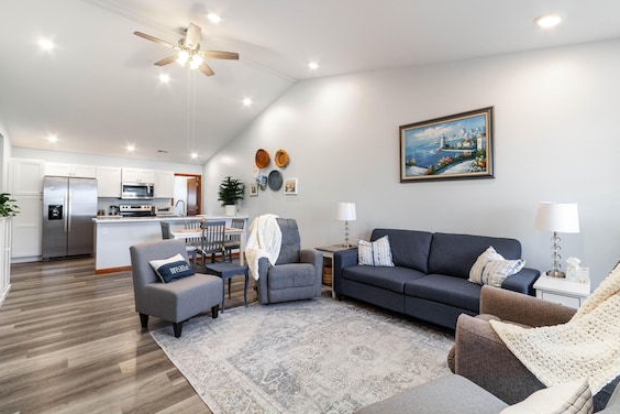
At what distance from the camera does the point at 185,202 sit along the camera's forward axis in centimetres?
954

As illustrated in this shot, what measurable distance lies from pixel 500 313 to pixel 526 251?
1.61 meters

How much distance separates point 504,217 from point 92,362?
13.4ft

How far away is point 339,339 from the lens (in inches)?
110

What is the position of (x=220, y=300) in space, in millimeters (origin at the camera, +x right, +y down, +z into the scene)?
(-976, 1002, 3241)

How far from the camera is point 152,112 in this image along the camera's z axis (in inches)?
218

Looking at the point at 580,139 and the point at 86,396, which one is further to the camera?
the point at 580,139

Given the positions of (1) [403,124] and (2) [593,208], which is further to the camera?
(1) [403,124]

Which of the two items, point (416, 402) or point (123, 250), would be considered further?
point (123, 250)

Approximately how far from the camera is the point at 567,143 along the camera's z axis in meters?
2.89

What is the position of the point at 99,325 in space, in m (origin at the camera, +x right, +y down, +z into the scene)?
(-2.15, 1.20, 3.02)

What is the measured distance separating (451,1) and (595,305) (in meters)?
2.37

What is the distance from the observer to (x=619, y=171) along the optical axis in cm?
267

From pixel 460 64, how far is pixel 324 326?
3.38 metres

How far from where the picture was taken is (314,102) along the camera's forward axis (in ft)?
16.9

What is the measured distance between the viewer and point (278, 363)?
237 centimetres

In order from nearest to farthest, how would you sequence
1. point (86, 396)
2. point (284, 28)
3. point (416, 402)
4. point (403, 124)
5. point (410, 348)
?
point (416, 402) < point (86, 396) < point (410, 348) < point (284, 28) < point (403, 124)

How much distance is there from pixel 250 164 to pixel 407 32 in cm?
435

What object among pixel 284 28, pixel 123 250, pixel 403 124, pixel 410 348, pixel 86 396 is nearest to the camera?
pixel 86 396

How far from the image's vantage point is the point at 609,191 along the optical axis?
2710 millimetres

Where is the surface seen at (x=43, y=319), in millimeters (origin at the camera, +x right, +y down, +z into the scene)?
(-2809, 1180, 3114)

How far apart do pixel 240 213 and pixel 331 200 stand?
2.75 meters

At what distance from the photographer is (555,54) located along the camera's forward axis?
291 cm
